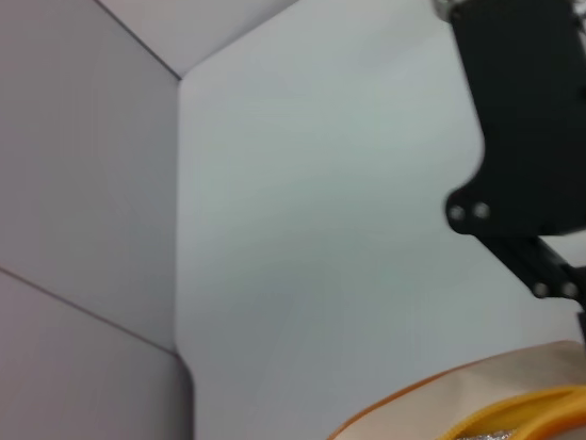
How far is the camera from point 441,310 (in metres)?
0.48

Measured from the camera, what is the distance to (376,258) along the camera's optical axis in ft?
1.76

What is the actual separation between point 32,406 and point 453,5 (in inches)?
14.99

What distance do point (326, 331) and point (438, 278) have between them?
10.2cm

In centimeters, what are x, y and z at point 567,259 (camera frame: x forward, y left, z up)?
(44.6, -18.8, -2.7)

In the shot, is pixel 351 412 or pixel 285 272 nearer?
pixel 351 412

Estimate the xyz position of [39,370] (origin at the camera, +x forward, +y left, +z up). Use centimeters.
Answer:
(47.4, 18.1, -10.8)

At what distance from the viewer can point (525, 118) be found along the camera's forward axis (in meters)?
0.24

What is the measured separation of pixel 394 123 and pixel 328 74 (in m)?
0.12

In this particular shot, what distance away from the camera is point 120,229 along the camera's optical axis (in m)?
0.62

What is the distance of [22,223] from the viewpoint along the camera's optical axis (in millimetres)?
521

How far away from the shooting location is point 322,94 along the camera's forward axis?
68.0cm

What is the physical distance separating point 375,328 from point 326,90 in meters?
0.28

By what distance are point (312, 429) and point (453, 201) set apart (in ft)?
0.94

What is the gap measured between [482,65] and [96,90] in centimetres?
52.9

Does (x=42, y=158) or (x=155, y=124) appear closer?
(x=42, y=158)

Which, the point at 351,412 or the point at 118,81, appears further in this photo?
the point at 118,81

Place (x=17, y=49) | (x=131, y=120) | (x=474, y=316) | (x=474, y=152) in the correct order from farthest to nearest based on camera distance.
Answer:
(x=131, y=120) > (x=17, y=49) > (x=474, y=152) > (x=474, y=316)

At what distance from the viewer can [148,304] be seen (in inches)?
23.98

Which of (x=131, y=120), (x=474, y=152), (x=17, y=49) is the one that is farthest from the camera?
(x=131, y=120)

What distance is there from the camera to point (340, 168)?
0.61m

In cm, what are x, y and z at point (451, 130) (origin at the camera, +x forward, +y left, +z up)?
(55.9, -13.7, 7.8)

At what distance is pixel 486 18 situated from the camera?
0.25 metres
